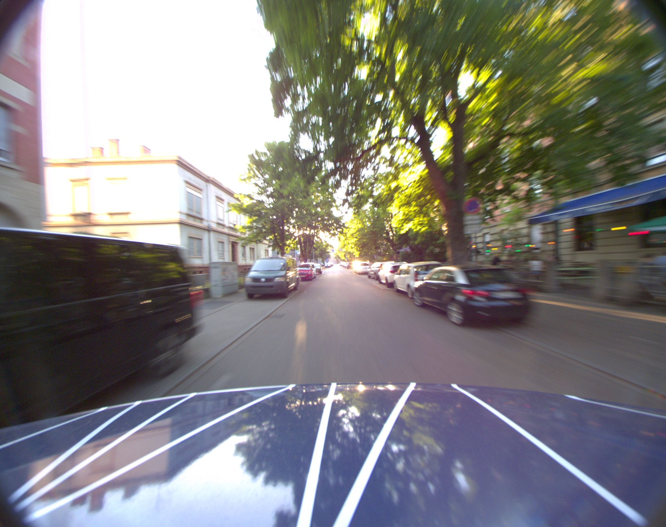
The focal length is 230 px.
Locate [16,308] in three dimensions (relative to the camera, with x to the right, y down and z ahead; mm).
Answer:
(-2503, 332, 1845)

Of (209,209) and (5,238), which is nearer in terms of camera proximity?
(5,238)

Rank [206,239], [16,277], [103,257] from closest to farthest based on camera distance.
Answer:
[103,257]
[16,277]
[206,239]

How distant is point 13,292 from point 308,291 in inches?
451

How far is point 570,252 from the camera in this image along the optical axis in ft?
48.8

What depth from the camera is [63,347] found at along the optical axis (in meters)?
2.08

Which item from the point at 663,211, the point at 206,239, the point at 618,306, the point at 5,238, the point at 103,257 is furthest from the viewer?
the point at 206,239

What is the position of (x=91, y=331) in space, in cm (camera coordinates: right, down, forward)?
(-236, 64, 228)

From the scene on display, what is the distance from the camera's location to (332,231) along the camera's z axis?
94.5ft

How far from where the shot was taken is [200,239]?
20798 millimetres

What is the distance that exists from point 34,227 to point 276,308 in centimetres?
1010

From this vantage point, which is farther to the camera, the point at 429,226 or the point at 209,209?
the point at 209,209

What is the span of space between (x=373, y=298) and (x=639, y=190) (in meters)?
12.9

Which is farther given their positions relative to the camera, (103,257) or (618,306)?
(618,306)

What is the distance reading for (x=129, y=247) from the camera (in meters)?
13.0

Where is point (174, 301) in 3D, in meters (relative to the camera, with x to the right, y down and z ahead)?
(-2.48, 0.54, 3.62)

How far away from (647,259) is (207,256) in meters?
27.8

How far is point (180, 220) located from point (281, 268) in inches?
452

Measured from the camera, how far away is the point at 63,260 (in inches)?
89.0

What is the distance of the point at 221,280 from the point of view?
439 inches

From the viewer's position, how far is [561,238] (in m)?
15.4

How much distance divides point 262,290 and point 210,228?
15279 mm

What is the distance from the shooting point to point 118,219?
17946mm
